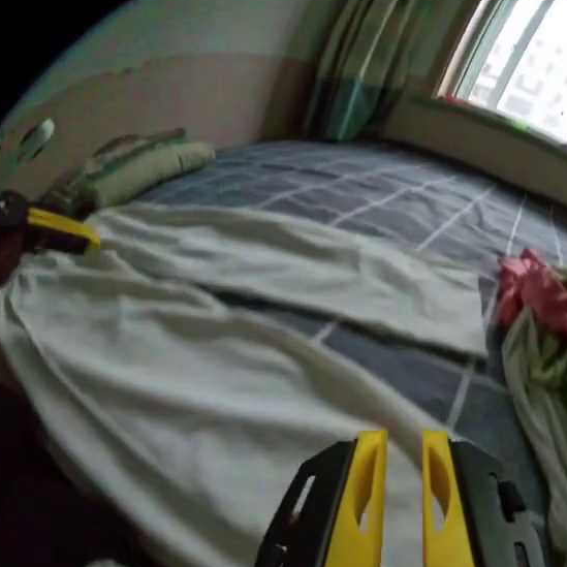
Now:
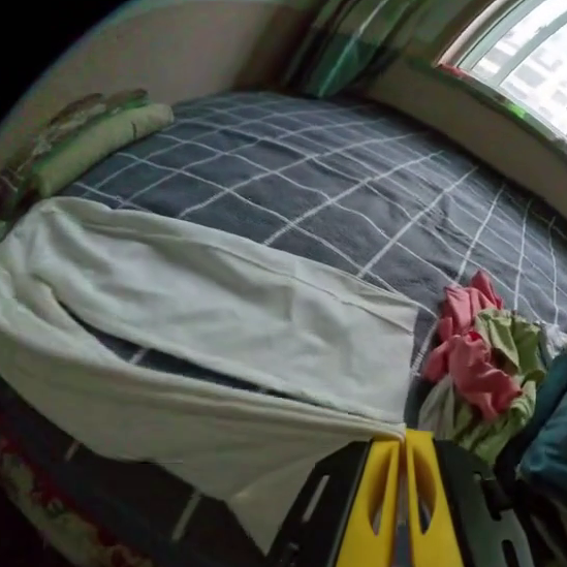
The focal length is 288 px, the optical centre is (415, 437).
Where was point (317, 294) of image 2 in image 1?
[382, 255]
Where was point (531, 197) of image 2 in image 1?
[552, 205]
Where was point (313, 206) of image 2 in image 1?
[361, 205]
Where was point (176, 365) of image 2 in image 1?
[248, 303]
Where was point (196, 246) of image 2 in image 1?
[261, 223]
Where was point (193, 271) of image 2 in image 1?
[261, 240]
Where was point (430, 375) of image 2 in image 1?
[504, 318]
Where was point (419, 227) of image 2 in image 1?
[460, 224]
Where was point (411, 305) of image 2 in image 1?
[471, 270]
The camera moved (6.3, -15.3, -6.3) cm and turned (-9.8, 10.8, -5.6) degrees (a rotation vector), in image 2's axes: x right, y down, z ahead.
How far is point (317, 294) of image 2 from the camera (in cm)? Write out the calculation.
In image 1: (382, 255)
Lens distortion: too large to triangulate
Estimated depth ≈ 42.9 cm
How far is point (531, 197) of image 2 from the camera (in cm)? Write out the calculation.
In image 1: (552, 205)
Lens distortion: too large to triangulate
Estimated depth ≈ 124.5 cm
